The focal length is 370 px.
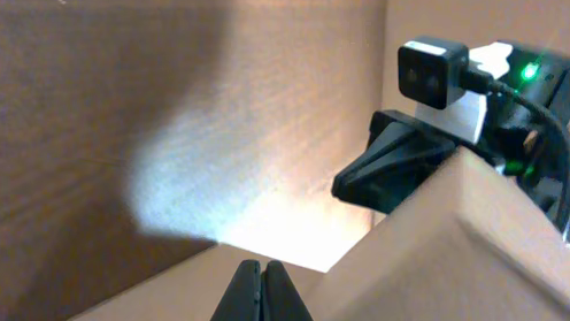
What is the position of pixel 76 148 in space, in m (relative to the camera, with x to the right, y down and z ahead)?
(-0.110, -0.006, 0.191)

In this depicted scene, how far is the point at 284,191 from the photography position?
0.44 meters

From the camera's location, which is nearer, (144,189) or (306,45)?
(144,189)

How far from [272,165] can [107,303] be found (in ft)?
0.72

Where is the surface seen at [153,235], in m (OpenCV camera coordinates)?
(-0.090, 0.051, 0.253)

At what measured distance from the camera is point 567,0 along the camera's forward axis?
0.68 metres

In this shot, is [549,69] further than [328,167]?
No

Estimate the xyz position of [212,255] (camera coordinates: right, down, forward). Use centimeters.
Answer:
(-6.0, 7.7, 30.4)

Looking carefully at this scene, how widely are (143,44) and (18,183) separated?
0.339ft

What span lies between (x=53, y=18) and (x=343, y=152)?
51.4 cm

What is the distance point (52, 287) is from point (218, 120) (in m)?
0.16

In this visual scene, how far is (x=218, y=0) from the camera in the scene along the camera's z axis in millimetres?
278

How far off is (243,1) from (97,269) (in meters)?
0.23

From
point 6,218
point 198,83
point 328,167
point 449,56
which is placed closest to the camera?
point 6,218

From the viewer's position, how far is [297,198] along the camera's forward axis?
0.48 metres

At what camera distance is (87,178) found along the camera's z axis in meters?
0.20

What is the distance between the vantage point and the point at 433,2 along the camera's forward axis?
77.3cm

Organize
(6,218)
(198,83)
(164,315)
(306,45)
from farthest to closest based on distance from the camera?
(306,45) → (198,83) → (164,315) → (6,218)

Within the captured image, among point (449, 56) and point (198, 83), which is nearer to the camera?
point (449, 56)

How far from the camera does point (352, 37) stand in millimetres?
596

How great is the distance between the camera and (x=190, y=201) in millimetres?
284

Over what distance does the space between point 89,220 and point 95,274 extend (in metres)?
0.03

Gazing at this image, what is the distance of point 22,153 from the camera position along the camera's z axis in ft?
0.55
